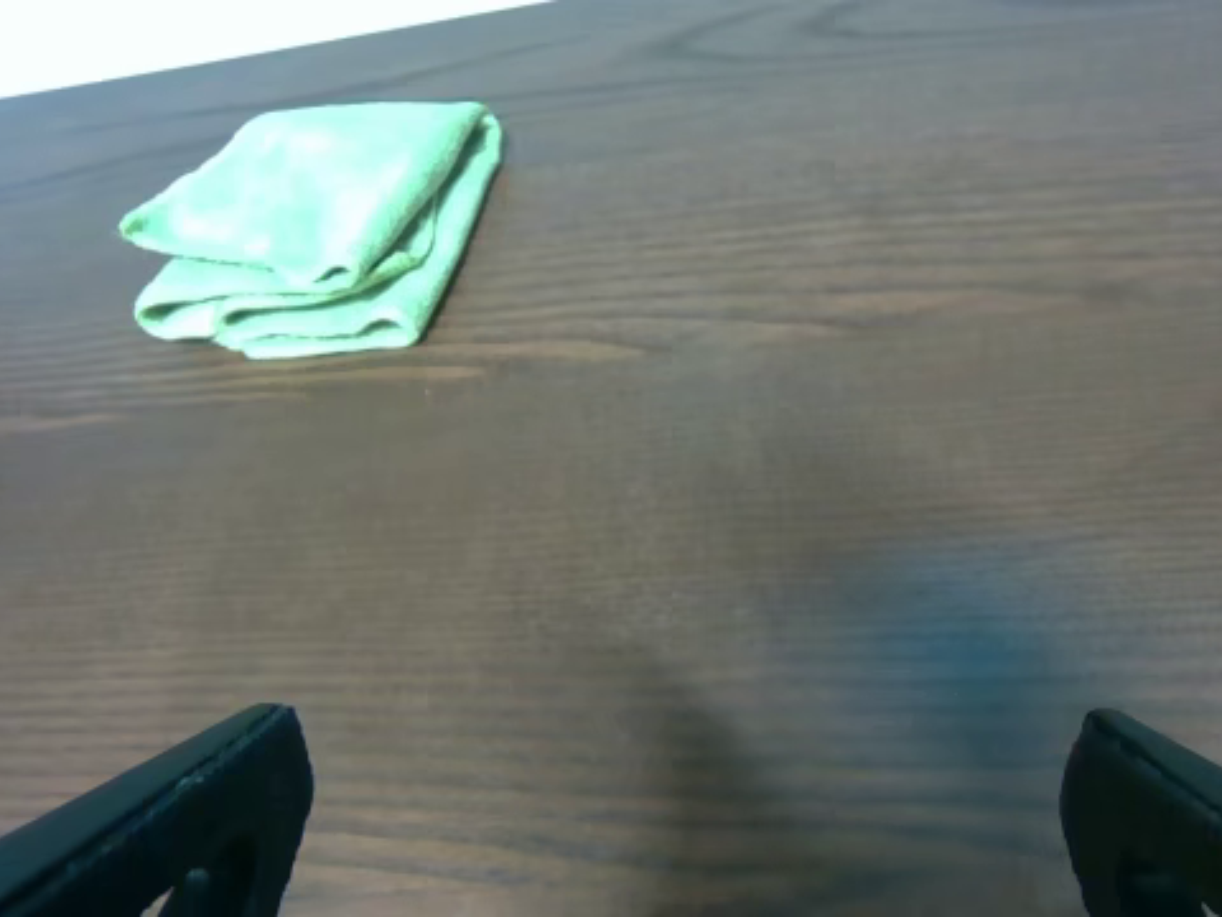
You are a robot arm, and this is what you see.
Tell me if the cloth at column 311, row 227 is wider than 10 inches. No.
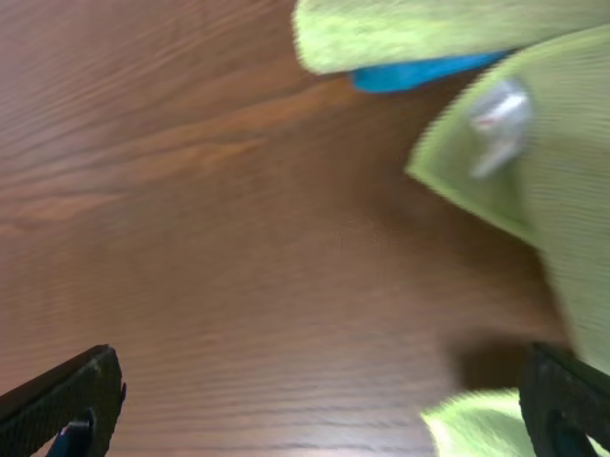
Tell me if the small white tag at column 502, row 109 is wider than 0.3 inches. Yes.
